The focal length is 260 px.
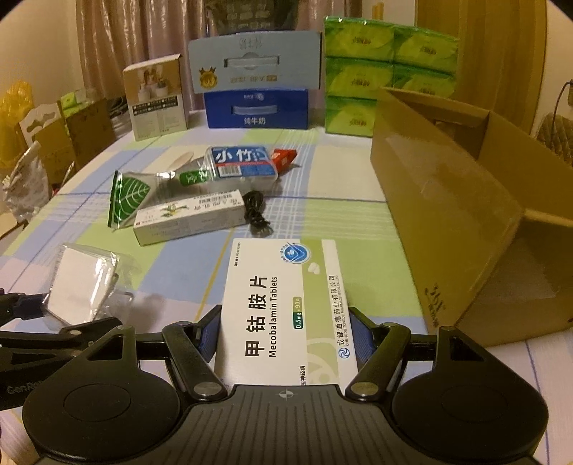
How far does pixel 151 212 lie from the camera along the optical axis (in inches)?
10.69

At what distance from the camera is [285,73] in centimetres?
44.6

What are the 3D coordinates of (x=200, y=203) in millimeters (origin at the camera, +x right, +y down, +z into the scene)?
(-94, -49, 283)

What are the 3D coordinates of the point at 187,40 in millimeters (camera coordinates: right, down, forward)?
(-561, -1182, 1110)

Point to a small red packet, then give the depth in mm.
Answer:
(285, 159), 369 mm

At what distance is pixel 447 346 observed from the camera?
70mm

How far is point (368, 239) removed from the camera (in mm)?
273

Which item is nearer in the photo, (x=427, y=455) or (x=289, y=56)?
(x=427, y=455)

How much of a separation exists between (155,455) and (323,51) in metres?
0.558

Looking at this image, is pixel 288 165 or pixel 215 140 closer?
pixel 288 165

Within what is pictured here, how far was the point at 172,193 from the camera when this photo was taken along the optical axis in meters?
0.300

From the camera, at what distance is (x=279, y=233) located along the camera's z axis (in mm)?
283

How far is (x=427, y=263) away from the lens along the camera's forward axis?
0.196m

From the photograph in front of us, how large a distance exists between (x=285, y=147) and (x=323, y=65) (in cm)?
19.6

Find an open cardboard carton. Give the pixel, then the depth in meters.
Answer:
(448, 215), 0.159 meters

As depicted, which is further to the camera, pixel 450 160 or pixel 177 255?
pixel 177 255

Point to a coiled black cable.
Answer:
(256, 211)

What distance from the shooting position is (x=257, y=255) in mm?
155

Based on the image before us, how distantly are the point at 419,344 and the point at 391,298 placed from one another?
14.1 centimetres

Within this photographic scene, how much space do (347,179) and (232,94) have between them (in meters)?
0.324
